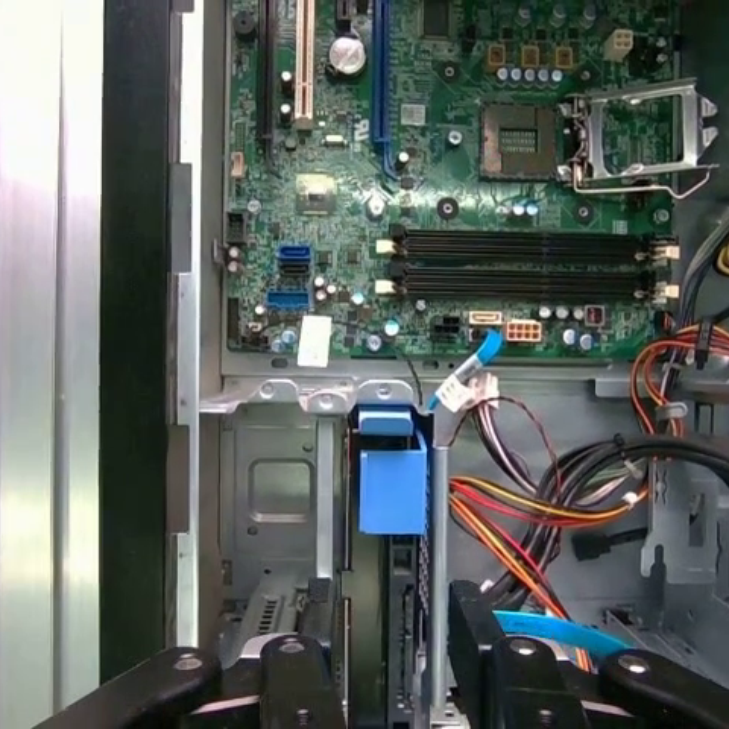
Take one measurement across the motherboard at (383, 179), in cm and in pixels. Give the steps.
True size ≈ 22.0 cm
Endpoints: (227, 179), (635, 179)
Size in pixels = 635 − 227 = 408 px
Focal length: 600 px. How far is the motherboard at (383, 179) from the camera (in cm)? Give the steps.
Distance = focal length × true size / size in pixels = 600 × 22.0 / 408 = 32.4 cm
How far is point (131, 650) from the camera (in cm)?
16.9
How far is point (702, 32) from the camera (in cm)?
31.6
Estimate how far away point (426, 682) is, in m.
0.199
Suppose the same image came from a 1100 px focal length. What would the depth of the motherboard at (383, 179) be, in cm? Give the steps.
Distance = focal length × true size / size in pixels = 1100 × 22.0 / 408 = 59.3 cm
